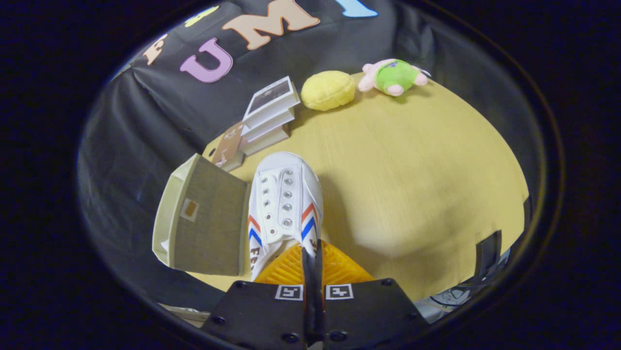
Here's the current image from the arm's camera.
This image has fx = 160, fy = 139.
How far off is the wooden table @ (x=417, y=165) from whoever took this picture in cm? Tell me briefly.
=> 24.4 cm from the camera.
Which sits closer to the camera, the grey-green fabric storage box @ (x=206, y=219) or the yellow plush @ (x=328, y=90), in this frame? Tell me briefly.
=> I'd say the grey-green fabric storage box.
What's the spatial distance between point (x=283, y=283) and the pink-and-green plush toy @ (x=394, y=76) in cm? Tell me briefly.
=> Somewhere around 46.5 cm.
